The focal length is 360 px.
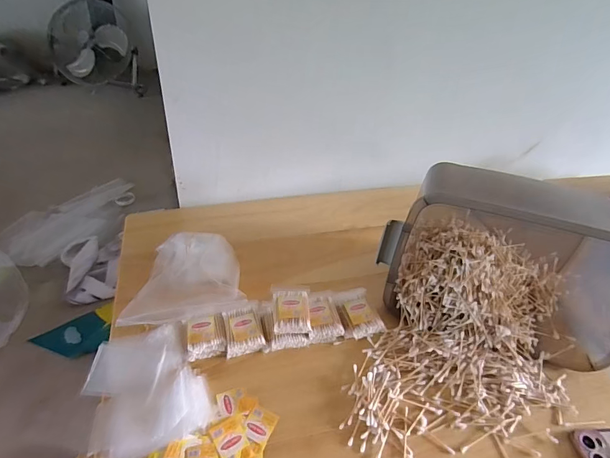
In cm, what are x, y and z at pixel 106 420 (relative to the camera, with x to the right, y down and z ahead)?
(-26.4, 25.5, 48.5)

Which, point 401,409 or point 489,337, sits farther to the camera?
point 489,337

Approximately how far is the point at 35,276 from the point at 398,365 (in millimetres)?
1253

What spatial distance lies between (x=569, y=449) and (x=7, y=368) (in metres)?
1.323

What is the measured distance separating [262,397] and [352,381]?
135 mm

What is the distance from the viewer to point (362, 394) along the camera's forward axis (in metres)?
0.533

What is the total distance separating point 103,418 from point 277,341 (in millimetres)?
253

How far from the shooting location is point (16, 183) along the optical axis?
1681 mm

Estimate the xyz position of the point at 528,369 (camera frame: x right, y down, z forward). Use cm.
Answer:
(35.2, 22.1, 57.2)

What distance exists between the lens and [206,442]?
0.473m

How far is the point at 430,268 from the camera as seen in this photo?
0.644 meters

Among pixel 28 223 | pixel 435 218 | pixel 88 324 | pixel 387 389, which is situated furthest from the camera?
pixel 28 223

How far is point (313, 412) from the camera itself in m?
0.518

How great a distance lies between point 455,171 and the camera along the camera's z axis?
2.191ft

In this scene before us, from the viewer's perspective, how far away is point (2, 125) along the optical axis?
1.653 m

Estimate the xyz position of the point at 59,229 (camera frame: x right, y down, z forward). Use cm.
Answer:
(-98.7, 0.2, 146.6)

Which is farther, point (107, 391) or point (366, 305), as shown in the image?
point (366, 305)

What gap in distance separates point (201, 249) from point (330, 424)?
361 mm

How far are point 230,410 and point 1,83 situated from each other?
2.665 metres

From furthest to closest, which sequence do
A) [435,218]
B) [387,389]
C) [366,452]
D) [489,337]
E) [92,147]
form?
[92,147] → [435,218] → [489,337] → [387,389] → [366,452]

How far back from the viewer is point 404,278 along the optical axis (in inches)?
25.81

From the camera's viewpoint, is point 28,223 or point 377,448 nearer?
point 377,448

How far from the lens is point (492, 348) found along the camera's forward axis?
589 millimetres
